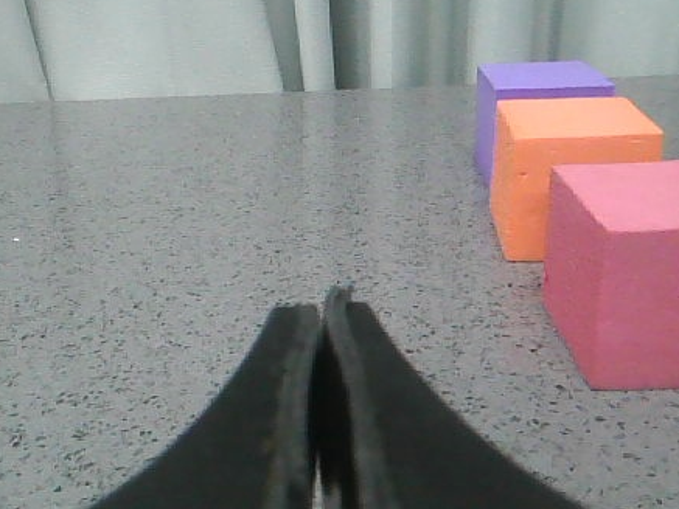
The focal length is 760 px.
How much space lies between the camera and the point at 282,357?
0.331ft

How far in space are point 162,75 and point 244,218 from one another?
0.280m

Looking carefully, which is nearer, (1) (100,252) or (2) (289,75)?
(1) (100,252)

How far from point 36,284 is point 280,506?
0.302 metres

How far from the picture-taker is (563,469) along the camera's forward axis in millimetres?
232

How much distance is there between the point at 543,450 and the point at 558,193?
95 millimetres

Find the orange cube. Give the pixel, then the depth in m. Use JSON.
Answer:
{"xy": [527, 190], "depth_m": 0.332}

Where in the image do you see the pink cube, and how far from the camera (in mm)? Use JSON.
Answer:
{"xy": [659, 270], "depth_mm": 243}

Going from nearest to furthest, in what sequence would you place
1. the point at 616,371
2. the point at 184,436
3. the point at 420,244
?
the point at 184,436
the point at 616,371
the point at 420,244

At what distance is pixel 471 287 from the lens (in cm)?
32.7

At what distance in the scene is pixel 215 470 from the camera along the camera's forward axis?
73mm

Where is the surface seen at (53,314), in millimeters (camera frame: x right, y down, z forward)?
(-119, 25, 319)

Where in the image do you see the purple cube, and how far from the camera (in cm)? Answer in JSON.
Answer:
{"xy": [539, 87], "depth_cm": 39.5}

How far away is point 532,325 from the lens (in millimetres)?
300

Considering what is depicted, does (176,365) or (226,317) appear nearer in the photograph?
(176,365)

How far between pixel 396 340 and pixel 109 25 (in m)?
0.443

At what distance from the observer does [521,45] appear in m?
0.637

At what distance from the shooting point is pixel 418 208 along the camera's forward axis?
40.4 centimetres

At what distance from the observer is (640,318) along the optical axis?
9.90 inches

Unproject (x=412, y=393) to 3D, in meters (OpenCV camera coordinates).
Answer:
(0.008, 0.016, 0.091)
